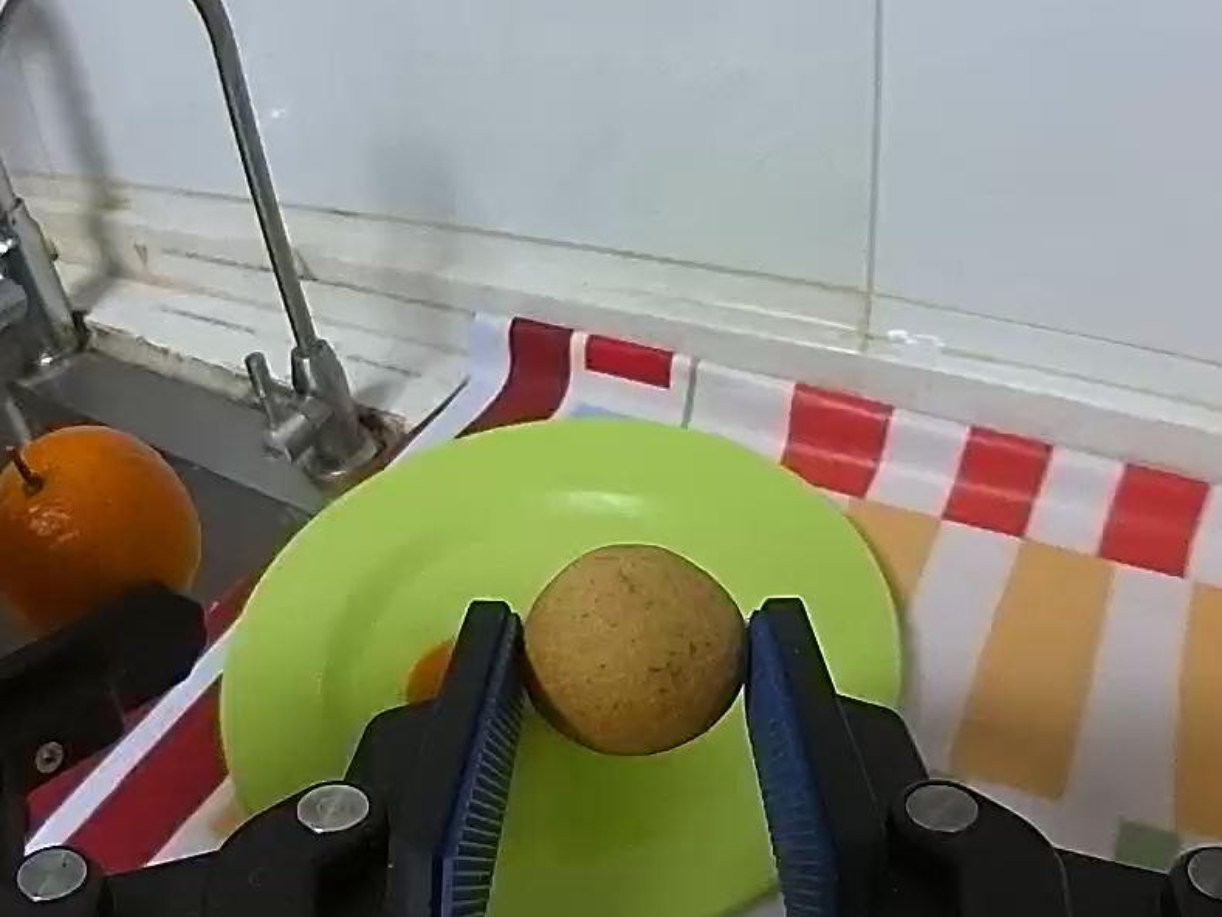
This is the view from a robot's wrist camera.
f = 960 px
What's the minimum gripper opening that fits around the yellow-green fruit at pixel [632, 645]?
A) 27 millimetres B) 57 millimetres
A)
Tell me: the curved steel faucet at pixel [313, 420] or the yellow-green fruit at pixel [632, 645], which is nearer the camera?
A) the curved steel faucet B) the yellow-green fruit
B)
